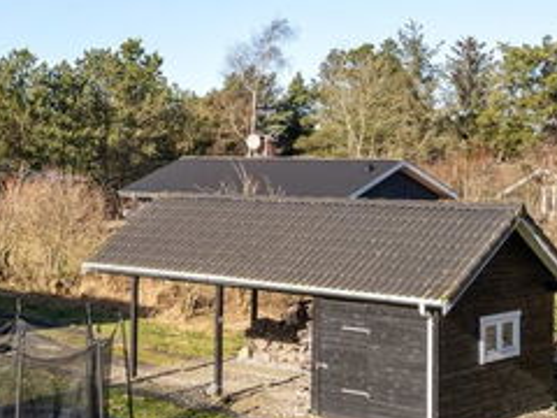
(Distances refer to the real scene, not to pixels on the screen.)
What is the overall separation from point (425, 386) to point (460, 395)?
707 mm

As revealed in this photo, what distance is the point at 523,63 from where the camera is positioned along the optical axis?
5938 centimetres

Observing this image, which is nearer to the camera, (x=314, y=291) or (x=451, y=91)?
(x=314, y=291)

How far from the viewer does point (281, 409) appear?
15.1 metres

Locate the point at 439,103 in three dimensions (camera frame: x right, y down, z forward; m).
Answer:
(9.41, -6.39, 66.35)

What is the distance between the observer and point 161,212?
17.6 meters

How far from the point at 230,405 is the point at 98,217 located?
15.3 meters

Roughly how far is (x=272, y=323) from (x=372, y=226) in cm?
515

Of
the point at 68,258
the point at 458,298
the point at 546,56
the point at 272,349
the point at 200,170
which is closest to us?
the point at 458,298

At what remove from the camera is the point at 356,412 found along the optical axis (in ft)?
47.2

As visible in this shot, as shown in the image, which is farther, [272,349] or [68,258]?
[68,258]

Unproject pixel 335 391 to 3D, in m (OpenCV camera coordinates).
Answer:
(0.71, 2.43, 14.53)

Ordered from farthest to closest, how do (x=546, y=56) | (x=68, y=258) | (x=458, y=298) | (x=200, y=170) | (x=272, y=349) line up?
1. (x=546, y=56)
2. (x=200, y=170)
3. (x=68, y=258)
4. (x=272, y=349)
5. (x=458, y=298)

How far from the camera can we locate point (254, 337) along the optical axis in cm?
1918

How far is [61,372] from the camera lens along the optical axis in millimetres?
12115

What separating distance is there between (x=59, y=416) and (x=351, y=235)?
16.9 feet

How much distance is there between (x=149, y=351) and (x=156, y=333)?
2225mm

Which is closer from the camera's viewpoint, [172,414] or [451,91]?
[172,414]

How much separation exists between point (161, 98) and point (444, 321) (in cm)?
3854

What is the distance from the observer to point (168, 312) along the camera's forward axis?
2392cm

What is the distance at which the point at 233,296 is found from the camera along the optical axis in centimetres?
2521

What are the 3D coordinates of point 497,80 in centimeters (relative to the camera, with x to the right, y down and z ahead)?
(1178, -716, 6148)

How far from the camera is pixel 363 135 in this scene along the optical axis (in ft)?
181
